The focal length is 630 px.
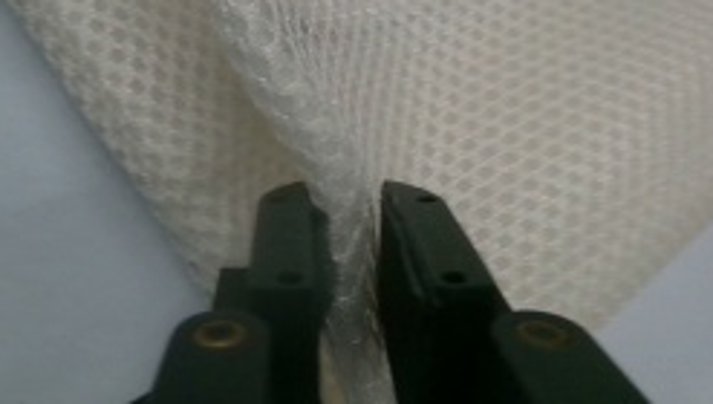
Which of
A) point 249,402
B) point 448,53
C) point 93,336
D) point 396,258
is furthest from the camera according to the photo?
point 448,53

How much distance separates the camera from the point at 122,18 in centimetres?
10.5

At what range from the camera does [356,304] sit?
0.097 meters

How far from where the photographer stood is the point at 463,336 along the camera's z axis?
0.252 ft

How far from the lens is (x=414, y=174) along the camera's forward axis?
0.460 ft

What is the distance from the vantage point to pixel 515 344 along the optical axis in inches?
2.77

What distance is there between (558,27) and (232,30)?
0.113m

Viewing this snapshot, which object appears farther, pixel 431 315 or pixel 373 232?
pixel 373 232

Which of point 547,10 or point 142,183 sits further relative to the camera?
point 547,10

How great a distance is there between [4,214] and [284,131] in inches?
2.23

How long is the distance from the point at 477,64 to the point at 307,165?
0.078 meters

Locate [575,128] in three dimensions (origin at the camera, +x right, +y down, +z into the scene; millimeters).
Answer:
(56, -19, 170)

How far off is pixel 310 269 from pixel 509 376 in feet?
0.087

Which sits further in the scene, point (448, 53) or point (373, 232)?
point (448, 53)

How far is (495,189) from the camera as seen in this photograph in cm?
15.2

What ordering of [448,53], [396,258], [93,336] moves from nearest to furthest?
[396,258]
[93,336]
[448,53]

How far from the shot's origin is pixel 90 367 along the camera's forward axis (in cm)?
11.0

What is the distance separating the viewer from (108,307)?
11.4cm

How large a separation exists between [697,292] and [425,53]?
0.104 meters

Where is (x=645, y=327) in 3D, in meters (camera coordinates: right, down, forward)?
(0.075, 0.033, 0.174)

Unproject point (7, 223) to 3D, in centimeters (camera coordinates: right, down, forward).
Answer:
(-6.5, 0.4, 10.9)

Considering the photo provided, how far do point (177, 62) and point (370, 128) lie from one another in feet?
0.147

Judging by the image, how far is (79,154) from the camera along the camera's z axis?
11.7 cm
